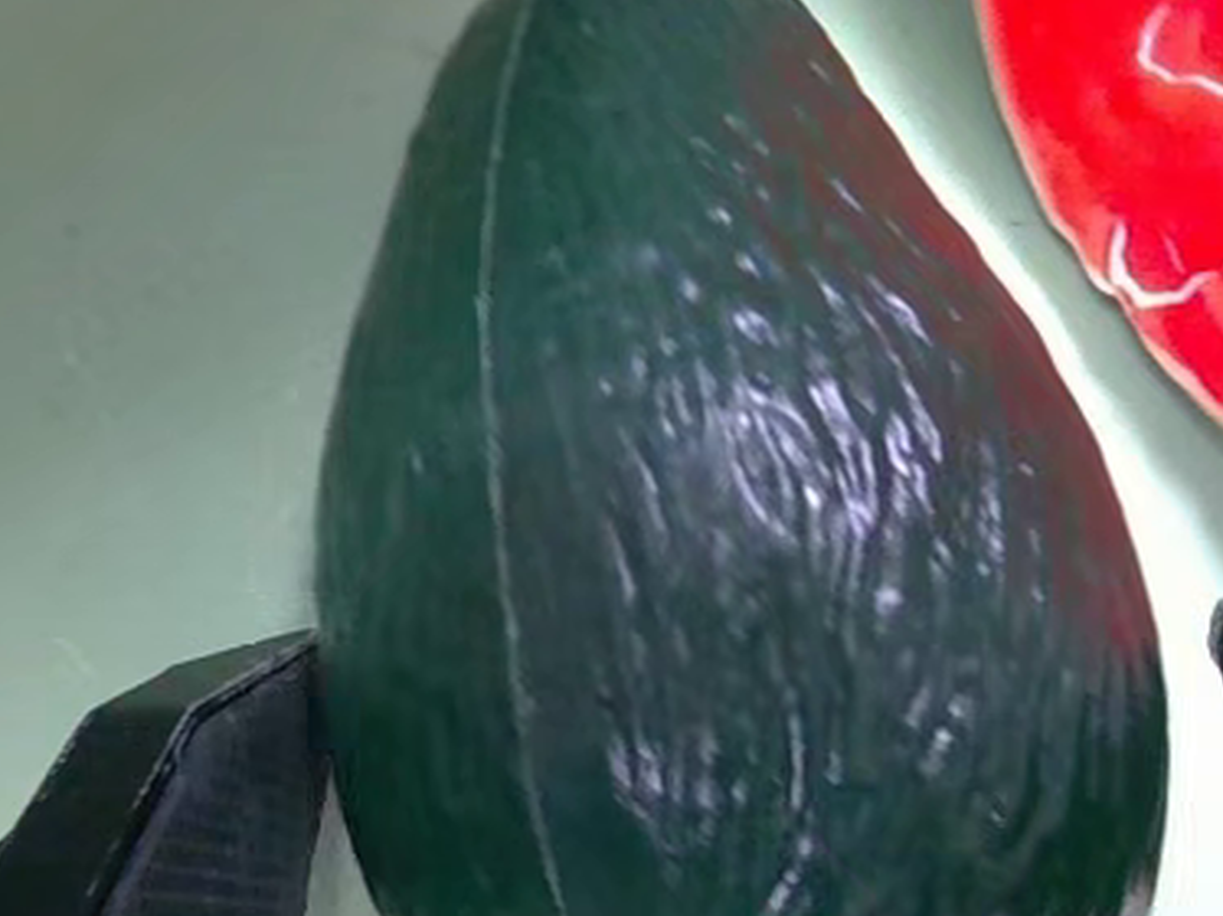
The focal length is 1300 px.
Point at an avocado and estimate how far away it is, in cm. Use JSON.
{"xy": [743, 698], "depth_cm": 6.8}
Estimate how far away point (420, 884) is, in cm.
7.5
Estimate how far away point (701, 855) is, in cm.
6.8
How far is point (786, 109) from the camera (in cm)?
8.3
